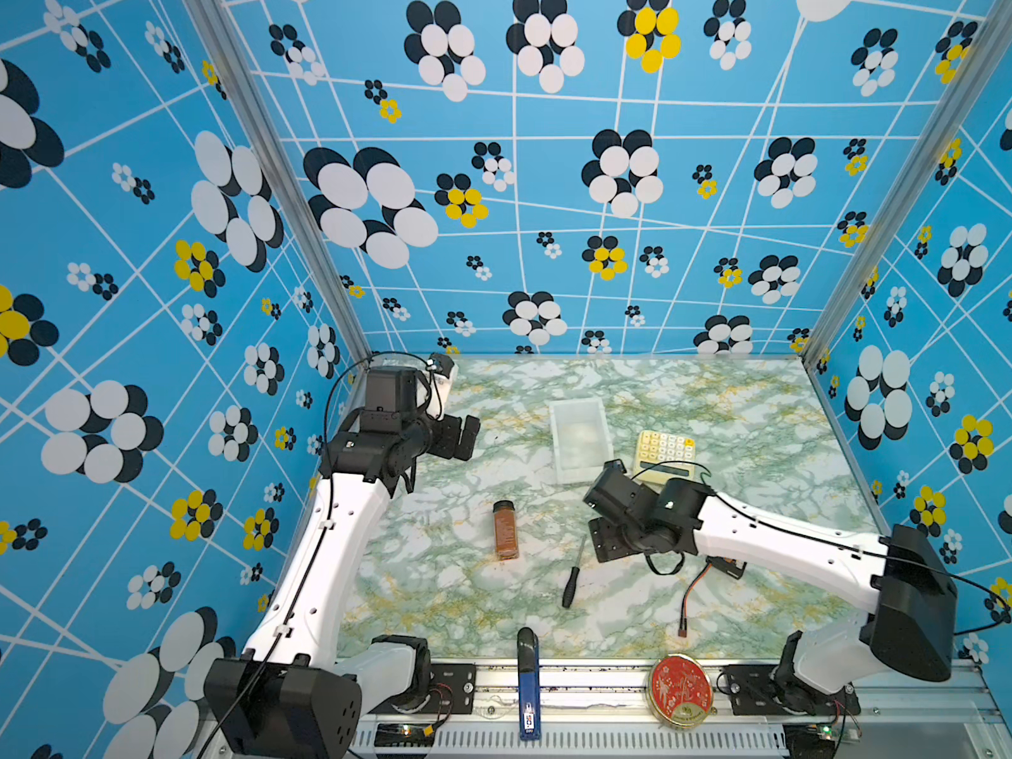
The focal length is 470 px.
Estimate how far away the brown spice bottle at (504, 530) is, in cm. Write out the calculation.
Real span ≈ 11.7 cm
Edges: (504, 499), (504, 562)
Span in the image = 562 − 499 = 63 px
Distance = focal length × real span / span in the image = 470 × 11.7 / 63 = 87.3 cm
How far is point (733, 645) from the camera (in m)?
0.794
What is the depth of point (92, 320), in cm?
55.1
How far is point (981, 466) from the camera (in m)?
0.766
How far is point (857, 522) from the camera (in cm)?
93.2
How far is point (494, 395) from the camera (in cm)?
114.8
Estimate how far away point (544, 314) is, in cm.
117.2
